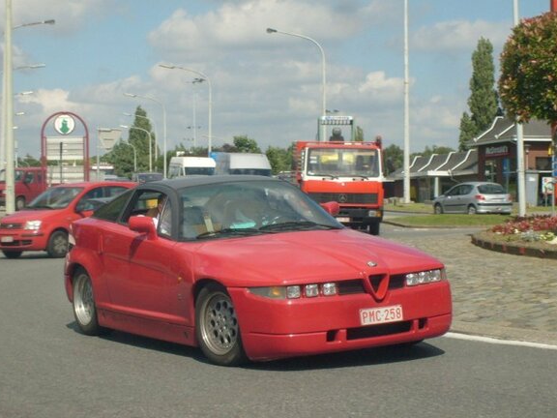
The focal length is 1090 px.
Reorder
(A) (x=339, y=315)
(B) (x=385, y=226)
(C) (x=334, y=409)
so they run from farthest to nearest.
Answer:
(B) (x=385, y=226) → (A) (x=339, y=315) → (C) (x=334, y=409)

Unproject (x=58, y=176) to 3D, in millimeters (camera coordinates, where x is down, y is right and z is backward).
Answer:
(-1225, -8318, -40952)

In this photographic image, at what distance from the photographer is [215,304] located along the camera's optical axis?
8.19 meters

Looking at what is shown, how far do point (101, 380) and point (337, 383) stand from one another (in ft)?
5.63

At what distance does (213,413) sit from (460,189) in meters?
41.4

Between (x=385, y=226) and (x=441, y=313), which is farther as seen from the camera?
(x=385, y=226)

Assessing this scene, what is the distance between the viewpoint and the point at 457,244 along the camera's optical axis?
22.3 metres

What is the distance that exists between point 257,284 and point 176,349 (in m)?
1.82

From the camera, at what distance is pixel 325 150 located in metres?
29.1

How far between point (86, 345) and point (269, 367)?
2202 mm

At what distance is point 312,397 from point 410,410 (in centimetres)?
74

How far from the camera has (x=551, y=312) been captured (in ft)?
37.1

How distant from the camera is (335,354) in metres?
8.63

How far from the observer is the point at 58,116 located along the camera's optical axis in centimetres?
3793

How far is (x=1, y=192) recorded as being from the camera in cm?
5324

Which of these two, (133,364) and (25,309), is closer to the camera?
(133,364)

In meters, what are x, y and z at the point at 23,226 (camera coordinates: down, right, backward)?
(0.37, -5.33, -22.65)

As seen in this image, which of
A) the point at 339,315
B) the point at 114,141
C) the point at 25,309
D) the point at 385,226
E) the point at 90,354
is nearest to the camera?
the point at 339,315

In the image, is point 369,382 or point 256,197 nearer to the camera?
point 369,382

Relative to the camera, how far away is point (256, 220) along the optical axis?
356 inches

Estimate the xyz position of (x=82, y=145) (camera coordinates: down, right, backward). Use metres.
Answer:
(-2.34, -7.23, -39.99)

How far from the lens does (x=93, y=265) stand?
10109 mm

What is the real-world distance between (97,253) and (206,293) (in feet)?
7.02
